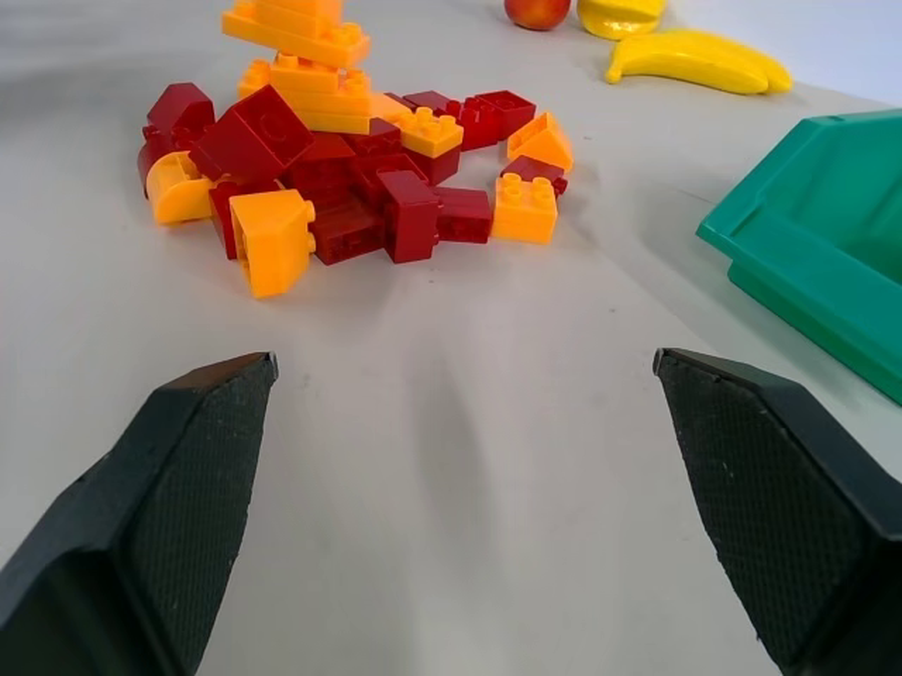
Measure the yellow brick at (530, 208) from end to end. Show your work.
Real span ~ 3.0 cm
Endpoints: (497, 206), (557, 211)
Span in the image = sqrt((557 - 497)**2 + (211 - 206)**2) = 60 px
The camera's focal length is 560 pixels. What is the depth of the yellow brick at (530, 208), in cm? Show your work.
Distance from the camera = focal length * real span / span in the image = 560 * 3.0 / 60 = 28.0 cm
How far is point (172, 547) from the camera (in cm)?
6.3
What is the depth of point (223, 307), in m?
0.221
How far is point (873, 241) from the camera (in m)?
0.321
